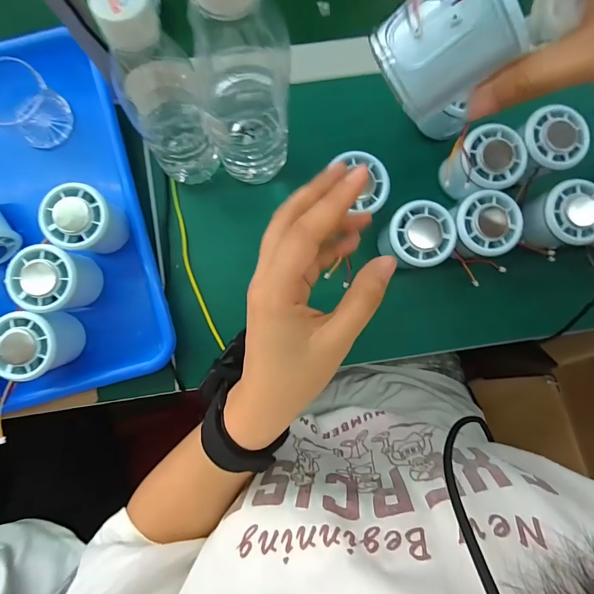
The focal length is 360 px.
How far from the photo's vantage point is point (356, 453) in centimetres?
33.1

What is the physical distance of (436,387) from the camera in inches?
19.83

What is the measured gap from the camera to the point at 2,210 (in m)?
0.334

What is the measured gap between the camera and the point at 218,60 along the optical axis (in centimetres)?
26.0

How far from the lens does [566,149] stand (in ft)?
1.055

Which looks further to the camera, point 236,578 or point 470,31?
point 236,578

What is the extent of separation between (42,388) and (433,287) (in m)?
0.401

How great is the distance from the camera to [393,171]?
40.8 cm

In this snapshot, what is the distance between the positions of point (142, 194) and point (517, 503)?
15.29 inches

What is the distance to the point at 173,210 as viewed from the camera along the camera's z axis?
1.167 ft

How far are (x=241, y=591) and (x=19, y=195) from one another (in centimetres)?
39.0

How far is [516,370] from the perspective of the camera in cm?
55.6

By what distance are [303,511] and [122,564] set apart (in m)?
0.125

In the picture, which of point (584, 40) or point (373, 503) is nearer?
point (584, 40)

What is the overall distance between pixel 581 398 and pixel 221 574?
2.410 ft

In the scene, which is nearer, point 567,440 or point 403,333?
point 403,333

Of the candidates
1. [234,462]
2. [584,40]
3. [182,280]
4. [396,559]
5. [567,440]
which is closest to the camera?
[584,40]

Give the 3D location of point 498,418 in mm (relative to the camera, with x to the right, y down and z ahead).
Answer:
(278, 166, 513)

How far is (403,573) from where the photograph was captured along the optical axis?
0.659ft

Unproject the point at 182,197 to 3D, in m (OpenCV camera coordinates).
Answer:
(-0.117, -0.102, 0.359)

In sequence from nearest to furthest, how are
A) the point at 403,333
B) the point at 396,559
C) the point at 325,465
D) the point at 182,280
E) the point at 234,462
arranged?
the point at 396,559 → the point at 234,462 → the point at 325,465 → the point at 182,280 → the point at 403,333

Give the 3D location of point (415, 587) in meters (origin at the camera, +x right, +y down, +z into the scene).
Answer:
(0.060, 0.148, 0.193)

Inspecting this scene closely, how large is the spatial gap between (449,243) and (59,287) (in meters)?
0.335
